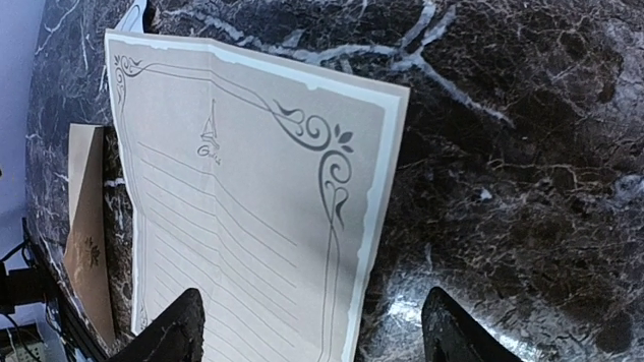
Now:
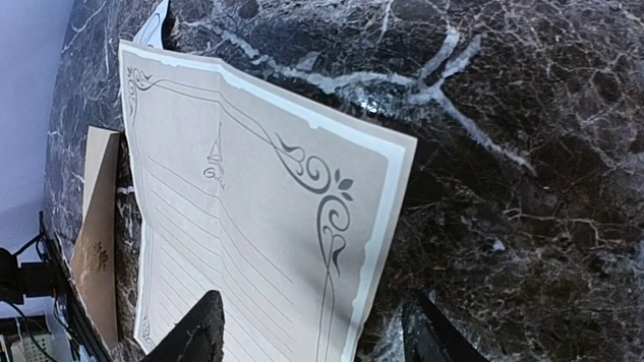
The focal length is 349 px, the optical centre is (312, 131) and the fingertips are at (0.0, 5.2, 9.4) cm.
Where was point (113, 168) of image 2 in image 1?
[99, 162]
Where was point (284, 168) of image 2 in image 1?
[283, 131]
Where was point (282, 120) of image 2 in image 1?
[280, 86]
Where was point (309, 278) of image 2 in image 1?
[313, 236]
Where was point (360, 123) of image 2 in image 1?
[357, 79]
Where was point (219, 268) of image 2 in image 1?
[216, 247]
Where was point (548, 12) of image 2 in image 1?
out of view
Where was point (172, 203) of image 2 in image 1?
[165, 187]
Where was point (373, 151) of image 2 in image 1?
[370, 102]
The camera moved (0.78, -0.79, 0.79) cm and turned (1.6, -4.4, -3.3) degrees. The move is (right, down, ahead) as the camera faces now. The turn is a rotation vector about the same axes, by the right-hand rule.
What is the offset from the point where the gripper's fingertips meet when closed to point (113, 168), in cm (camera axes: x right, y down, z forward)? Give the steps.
In image 1: (99, 162)
Lens distortion: too large to triangulate
Estimated depth ≈ 27.8 cm
Right of the camera ≈ -17.8 cm
Down from the camera ≈ 3.3 cm
From the fingertips = (right, down, depth) - fingertips = (-17.8, 3.3, 27.8) - (0.0, 5.2, 9.4) = (-17.8, -1.9, 18.4) cm
Is that point where the fingertips would close? no
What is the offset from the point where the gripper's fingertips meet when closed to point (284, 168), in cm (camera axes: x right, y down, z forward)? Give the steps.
In image 1: (283, 131)
Lens distortion: small
With the camera's turn undone = (283, 131) rotated by (-1.6, 4.4, 3.3) degrees = (310, 140)
Shift in y = 140 - 168 = -28 px
Pixels from centre = 140 - 131 = 9 px
Depth = (focal length · move down - pixels from centre · move ahead) / shift = (349 · (-0.79) - 9 · 0.79) / (-28) = (-275.71 - 7.11) / (-28) = -282.82 / (-28) = 10.1 cm
Right of the camera = (x - centre x) · depth / focal length = (284 - 312) · 10.1 / 349 = -0.8 cm
Down from the camera = (y - centre y) · depth / focal length = (168 - 131) · 10.1 / 349 = 1.1 cm
From the fingertips = (right, down, depth) - fingertips = (-0.8, 1.1, 10.1) - (0.0, 5.2, 9.4) = (-0.8, -4.1, 0.7) cm
Is that point where the fingertips would close? no
